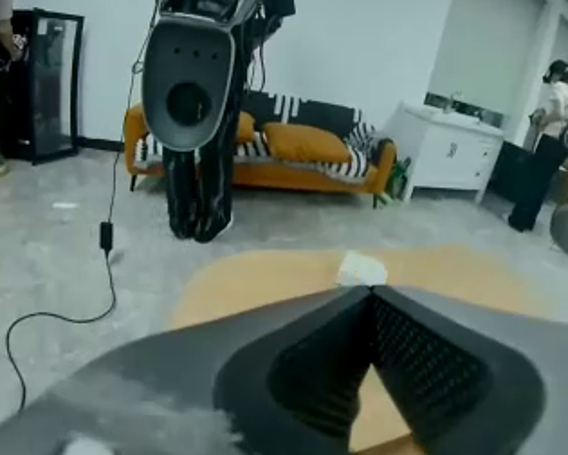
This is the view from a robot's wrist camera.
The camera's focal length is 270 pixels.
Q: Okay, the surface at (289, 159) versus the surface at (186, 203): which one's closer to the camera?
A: the surface at (186, 203)
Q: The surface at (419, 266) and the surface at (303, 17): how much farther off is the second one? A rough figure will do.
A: 0.9 meters
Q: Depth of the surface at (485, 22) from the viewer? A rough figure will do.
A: 1.6 meters
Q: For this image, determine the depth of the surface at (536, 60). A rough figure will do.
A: 1.8 meters
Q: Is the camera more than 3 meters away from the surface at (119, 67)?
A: no
